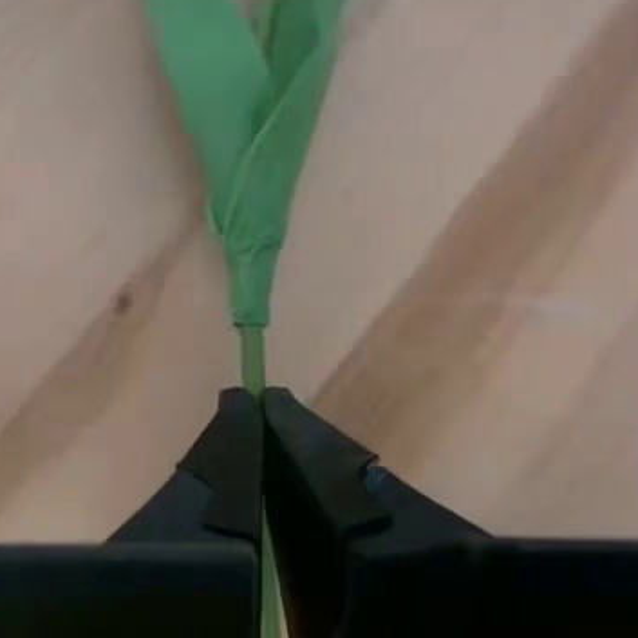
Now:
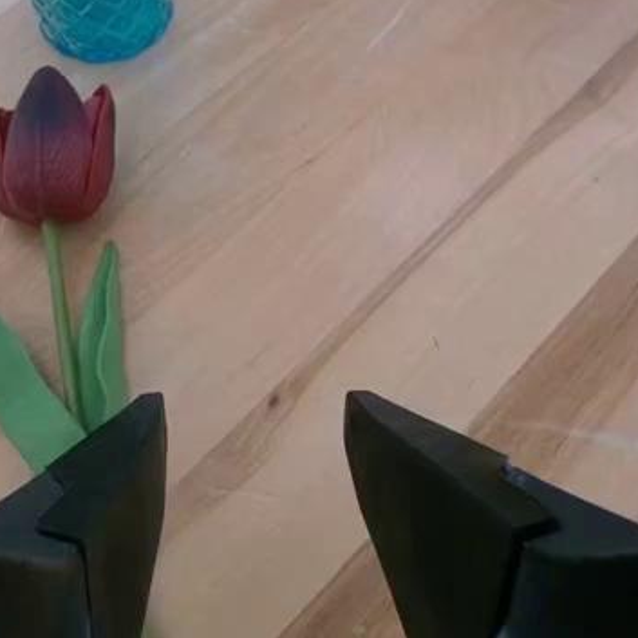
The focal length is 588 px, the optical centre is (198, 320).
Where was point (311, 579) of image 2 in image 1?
hidden
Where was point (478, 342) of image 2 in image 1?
[395, 190]
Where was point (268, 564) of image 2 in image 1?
hidden
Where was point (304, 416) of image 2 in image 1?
[165, 323]
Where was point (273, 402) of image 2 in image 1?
[123, 304]
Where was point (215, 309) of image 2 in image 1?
[22, 180]
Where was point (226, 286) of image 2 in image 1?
[35, 141]
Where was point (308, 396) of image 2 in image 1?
[168, 294]
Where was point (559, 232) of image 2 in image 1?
[507, 13]
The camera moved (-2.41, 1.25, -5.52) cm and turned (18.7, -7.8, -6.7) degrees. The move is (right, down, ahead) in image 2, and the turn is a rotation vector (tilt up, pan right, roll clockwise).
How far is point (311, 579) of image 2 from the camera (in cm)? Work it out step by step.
Same point in image 1: hidden, so can't triangulate
Estimated depth ~ 15.9 cm
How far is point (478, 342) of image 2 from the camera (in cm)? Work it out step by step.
Same point in image 1: (395, 190)
Lens distortion: small
Without the rotation = (395, 190) rotated by (-18.7, 7.8, 6.7) degrees = (489, 412)
Parallax in y = 412 - 342 = 70 px
Pixels from centre = 412 - 320 = 92 px
Depth = (focal length * move down - pixels from centre * move ahead) / parallax = (588 * 1.25 - 92 * (-5.52)) / 70 = (735 - (-507.84)) / 70 = 1242.84 / 70 = 17.8 cm
